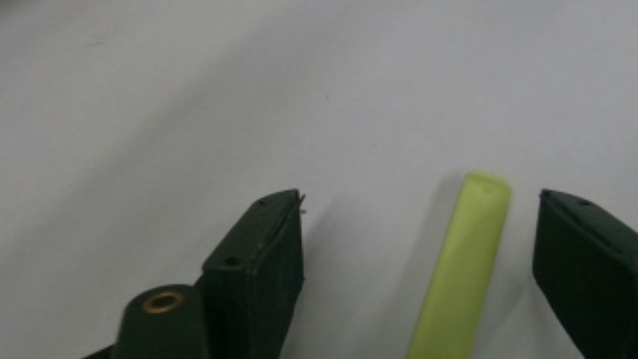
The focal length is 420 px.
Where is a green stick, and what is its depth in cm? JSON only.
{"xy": [458, 292], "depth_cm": 10.0}
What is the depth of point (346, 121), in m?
0.131
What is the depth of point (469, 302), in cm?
9.9
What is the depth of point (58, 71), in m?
0.137
